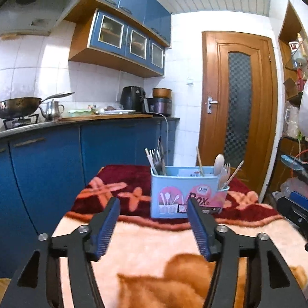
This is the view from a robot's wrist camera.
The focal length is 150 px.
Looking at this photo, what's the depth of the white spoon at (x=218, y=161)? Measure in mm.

352 mm

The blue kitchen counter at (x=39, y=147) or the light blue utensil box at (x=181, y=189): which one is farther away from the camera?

the blue kitchen counter

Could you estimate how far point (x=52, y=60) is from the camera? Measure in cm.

77.0 cm

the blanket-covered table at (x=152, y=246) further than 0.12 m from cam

yes

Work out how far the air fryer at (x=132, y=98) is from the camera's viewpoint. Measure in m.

1.262 m

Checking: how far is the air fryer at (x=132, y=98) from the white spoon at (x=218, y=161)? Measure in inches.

43.7 in

